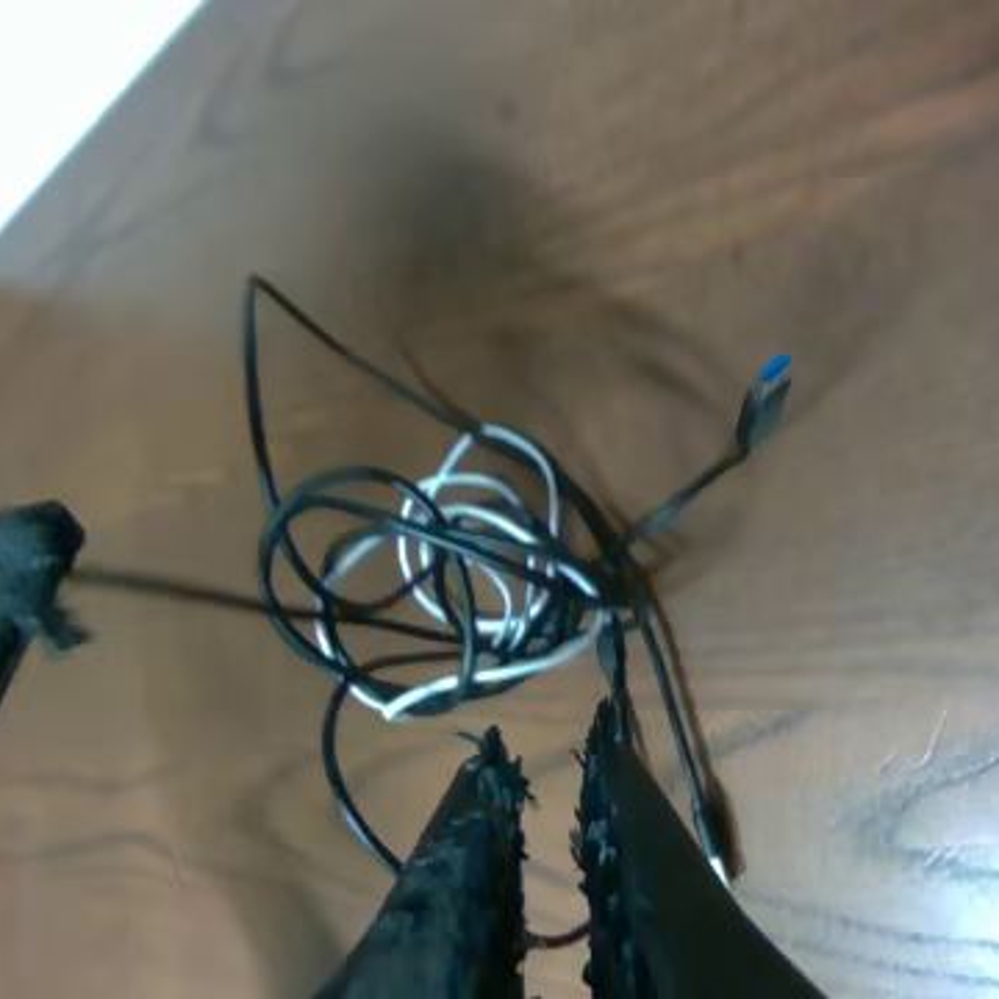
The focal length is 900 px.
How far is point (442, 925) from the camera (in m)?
0.06
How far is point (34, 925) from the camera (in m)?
0.78
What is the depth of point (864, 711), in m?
0.32
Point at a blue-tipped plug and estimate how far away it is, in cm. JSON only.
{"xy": [761, 406], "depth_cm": 34.5}
